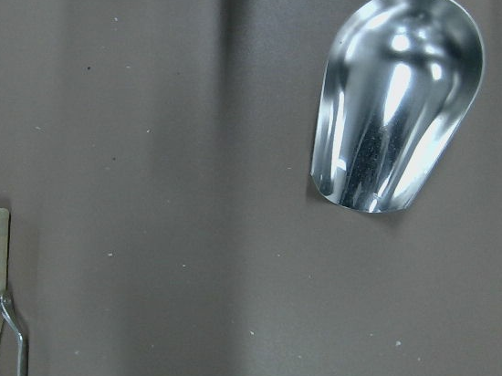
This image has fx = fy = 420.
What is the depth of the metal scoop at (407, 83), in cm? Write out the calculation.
True size ≈ 9.8 cm
Endpoints: (334, 40), (462, 117)
Size in pixels = sqrt((462 - 334)^2 + (117 - 40)^2) = 149 px
Depth = focal length * true size / size in pixels = 420 * 9.8 / 149 = 27.6 cm
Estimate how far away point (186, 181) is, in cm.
31.6
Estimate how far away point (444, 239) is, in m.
0.303
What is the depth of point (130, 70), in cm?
32.5
